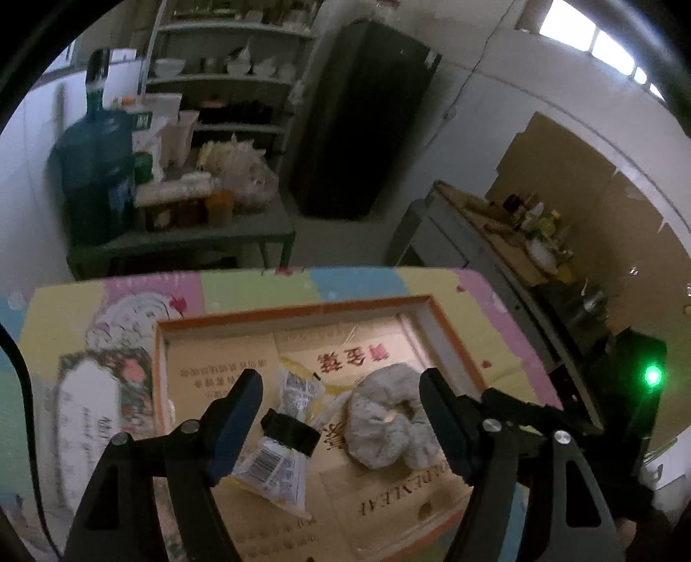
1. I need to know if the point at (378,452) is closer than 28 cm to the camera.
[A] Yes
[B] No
[A]
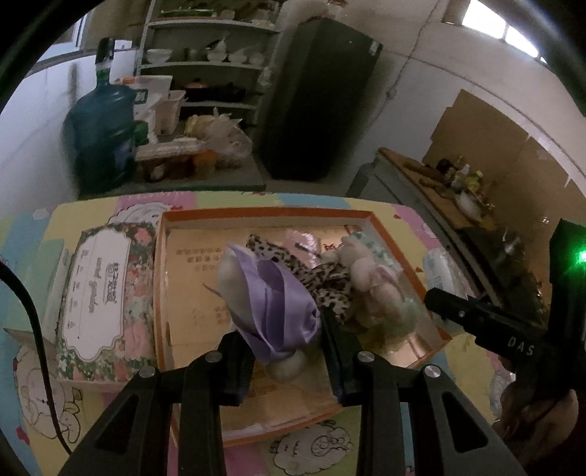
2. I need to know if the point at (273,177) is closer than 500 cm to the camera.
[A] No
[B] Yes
[B]
